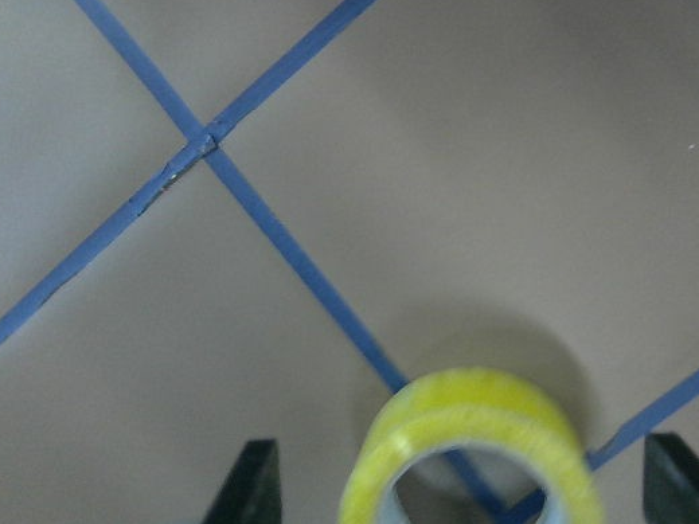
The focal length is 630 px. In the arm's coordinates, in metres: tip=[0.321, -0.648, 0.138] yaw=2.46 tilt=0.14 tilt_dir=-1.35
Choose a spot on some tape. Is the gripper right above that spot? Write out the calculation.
Tape: pixel (479, 409)
Spot straight below the gripper: (469, 340)
Offset right in the image ≈ 0.004 m
Offset up in the image ≈ -0.018 m
Image right, in the arm's axes = (cos(yaw), sin(yaw)) = (cos(2.46), sin(2.46)) = (-0.777, 0.630)
Image up, in the arm's axes = (-sin(yaw), cos(yaw)) = (-0.630, -0.777)
Move = offset right × image right + offset up × image up = 0.004 × (-0.777, 0.630) + (-0.018) × (-0.630, -0.777) = (0.008, 0.017) m
Target = tip + move = (0.321, -0.648) + (0.008, 0.017) = (0.329, -0.631) m
Length of the move = √(0.008² + 0.017²) = 0.019 m
Lined up (within 0.02 m)? 0.019 < 0.02, so yes
